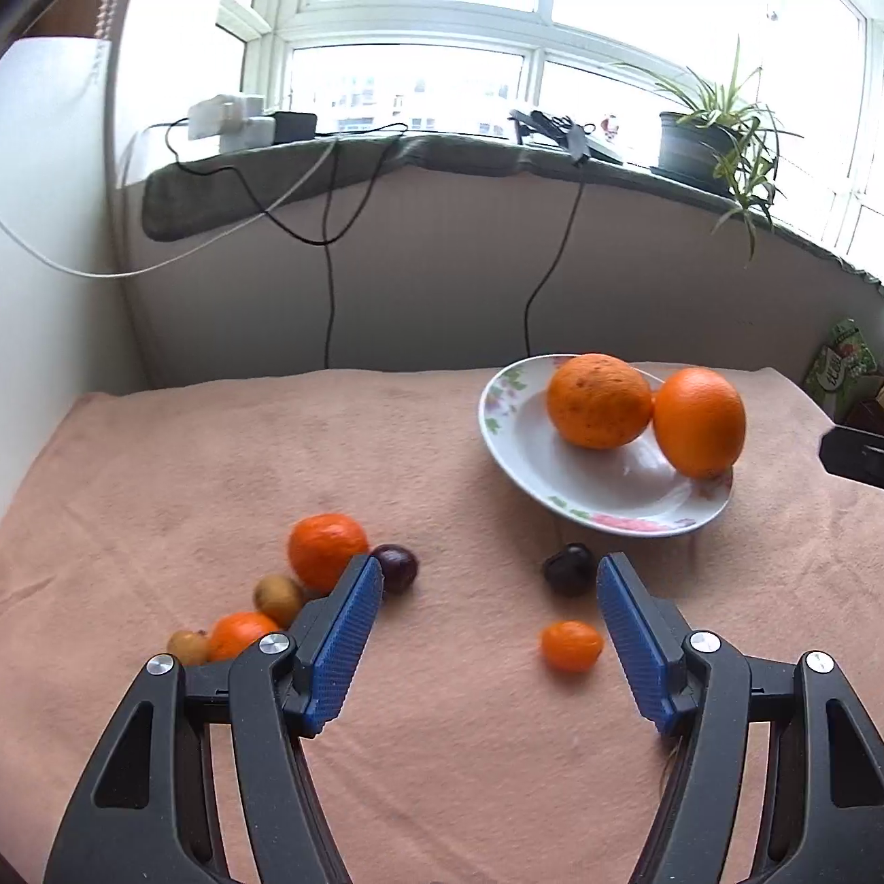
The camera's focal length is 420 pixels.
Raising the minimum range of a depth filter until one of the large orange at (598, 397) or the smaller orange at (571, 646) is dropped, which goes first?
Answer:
The smaller orange
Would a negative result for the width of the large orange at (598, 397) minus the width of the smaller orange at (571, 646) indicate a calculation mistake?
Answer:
Yes
